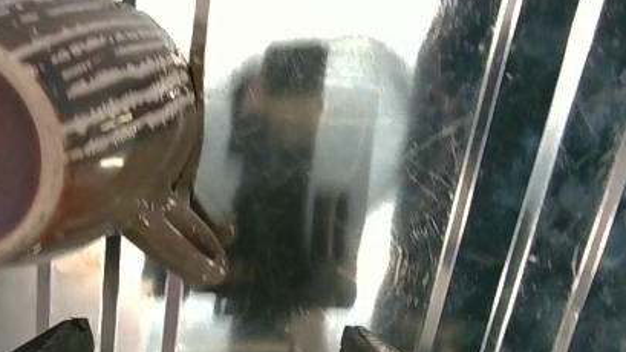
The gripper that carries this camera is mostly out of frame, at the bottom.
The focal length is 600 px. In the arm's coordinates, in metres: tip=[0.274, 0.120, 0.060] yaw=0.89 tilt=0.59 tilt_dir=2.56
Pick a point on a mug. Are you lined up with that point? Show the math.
Mug: at (13, 123)
Spot straight below the gripper: (229, 276)
Gap right in the image: about -0.028 m
Gap up in the image: about 0.054 m
Image right, in the arm's axes = (cos(yaw), sin(yaw)) = (cos(0.89), sin(0.89)) = (0.629, 0.777)
Image up, in the arm's axes = (-sin(yaw), cos(yaw)) = (-0.777, 0.629)
Move = gap right * image right + gap up * image up = -0.028 * (0.629, 0.777) + 0.054 * (-0.777, 0.629) = (-0.060, 0.012) m
Goal = tip + move = (0.274, 0.120) + (-0.060, 0.012) = (0.214, 0.132) m
Length of the move = sqrt((-0.060)^2 + 0.012^2) = 0.061 m
Lined up (within 0.02 m)? 0.061 >= 0.02, so no
